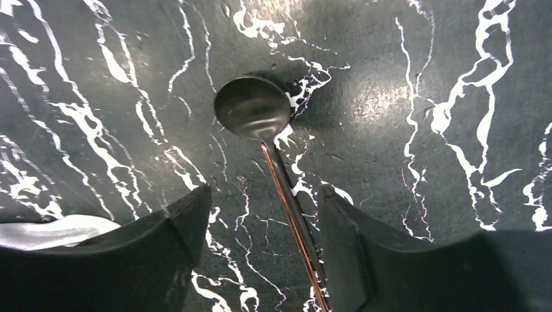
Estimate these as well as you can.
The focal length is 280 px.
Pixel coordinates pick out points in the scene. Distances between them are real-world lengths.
Operator: Please determine how far apart pixel column 316, row 280 and pixel column 43, row 164 are. Use a full sentence.
Robot: A string stretched from pixel column 316, row 280 to pixel column 43, row 164 would measure 26.5 centimetres.
Operator: Can you tell how much farther the camera is from pixel column 316, row 280 than from pixel column 406, row 158? Use a full sentence.
Robot: Along the depth axis, pixel column 316, row 280 lies beyond pixel column 406, row 158 by 5.0 centimetres.
Operator: Which one is less deep in the scene, pixel column 210, row 253 or pixel column 433, row 197? Use a full sentence.
Robot: Between pixel column 210, row 253 and pixel column 433, row 197, the one that comes first in depth is pixel column 433, row 197.
